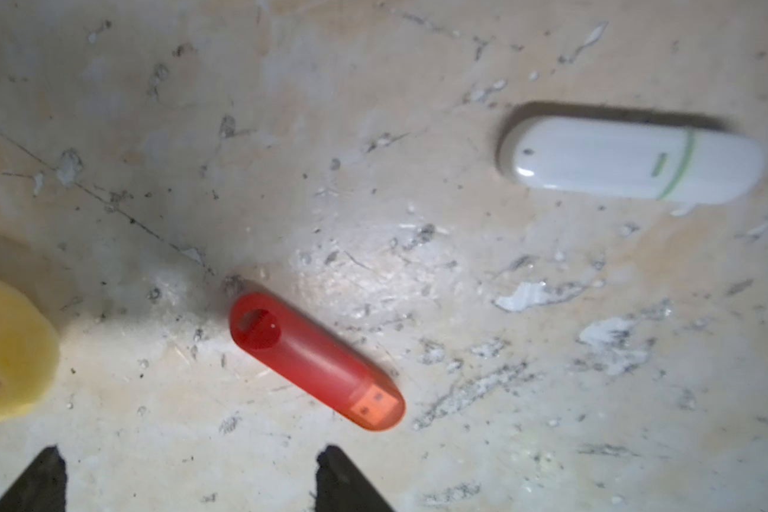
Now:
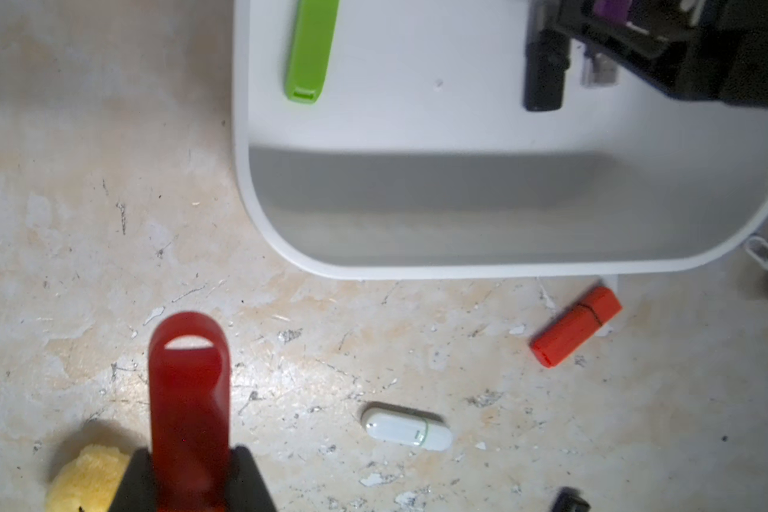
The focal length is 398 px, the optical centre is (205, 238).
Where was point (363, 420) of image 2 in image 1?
[505, 152]
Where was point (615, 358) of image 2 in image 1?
out of view
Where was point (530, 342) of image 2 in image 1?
out of view
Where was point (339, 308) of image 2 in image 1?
out of view
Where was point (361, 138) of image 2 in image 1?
out of view
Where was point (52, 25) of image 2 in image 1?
out of view
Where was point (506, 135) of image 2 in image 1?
out of view
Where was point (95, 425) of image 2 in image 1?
out of view
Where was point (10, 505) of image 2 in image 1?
out of view
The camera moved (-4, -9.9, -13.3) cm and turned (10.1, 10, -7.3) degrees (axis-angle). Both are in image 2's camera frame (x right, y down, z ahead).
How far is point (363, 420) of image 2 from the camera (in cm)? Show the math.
In image 1: (505, 152)
Lens distortion: small, but non-square pixels can throw off triangulation
Depth by eye ≈ 24.8 cm
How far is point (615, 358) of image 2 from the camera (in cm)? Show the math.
In image 1: out of view, so can't triangulate
Depth by eye ≈ 25.9 cm
